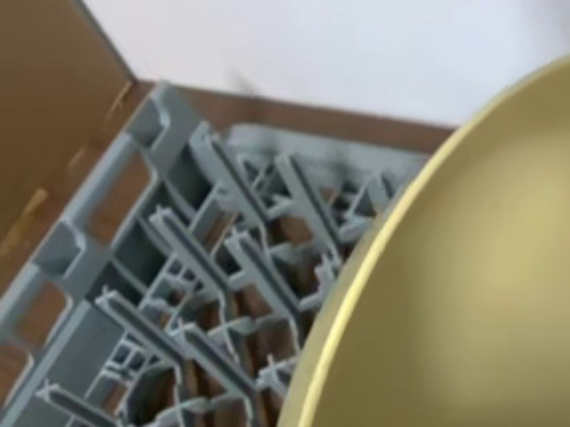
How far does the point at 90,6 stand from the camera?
0.542 metres

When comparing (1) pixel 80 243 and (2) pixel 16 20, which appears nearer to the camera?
(1) pixel 80 243

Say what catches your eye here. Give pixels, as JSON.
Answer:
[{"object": "grey rack", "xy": [116, 400]}]

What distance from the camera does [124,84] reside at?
58.8cm

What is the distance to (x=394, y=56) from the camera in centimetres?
40.8

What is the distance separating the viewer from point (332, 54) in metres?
0.437

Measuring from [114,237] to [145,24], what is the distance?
202mm

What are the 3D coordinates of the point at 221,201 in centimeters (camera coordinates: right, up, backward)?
(-4.4, 0.7, -44.3)

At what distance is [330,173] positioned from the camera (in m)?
0.420

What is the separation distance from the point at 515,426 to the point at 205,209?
0.324 m

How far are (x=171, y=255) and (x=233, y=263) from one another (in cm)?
4.3

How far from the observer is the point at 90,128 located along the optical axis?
22.38 inches

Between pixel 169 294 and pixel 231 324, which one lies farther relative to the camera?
pixel 169 294

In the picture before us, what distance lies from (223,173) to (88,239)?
93 millimetres

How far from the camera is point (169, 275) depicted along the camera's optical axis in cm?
42.2

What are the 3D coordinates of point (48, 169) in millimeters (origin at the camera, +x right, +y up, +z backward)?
(-200, 36, -541)

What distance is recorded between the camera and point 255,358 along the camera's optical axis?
0.371 m

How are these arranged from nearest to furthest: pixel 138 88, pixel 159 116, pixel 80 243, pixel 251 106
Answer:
pixel 80 243 → pixel 159 116 → pixel 251 106 → pixel 138 88
